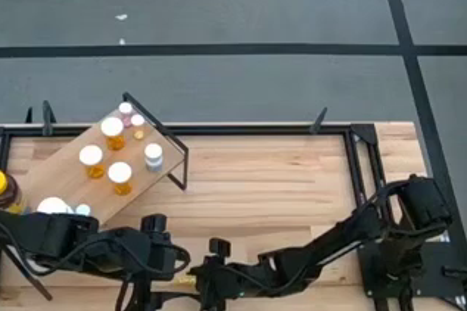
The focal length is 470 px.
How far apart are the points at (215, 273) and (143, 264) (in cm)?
22.3
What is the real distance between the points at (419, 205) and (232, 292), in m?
0.325
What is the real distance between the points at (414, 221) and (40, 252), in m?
0.541
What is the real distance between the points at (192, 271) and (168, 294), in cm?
22.8
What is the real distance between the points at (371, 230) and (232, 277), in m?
0.246
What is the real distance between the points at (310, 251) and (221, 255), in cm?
21.2
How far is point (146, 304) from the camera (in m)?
0.732
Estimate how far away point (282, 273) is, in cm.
84.0
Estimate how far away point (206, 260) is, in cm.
96.3
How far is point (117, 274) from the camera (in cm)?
72.4
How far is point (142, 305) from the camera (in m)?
0.733
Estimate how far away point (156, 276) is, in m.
0.694
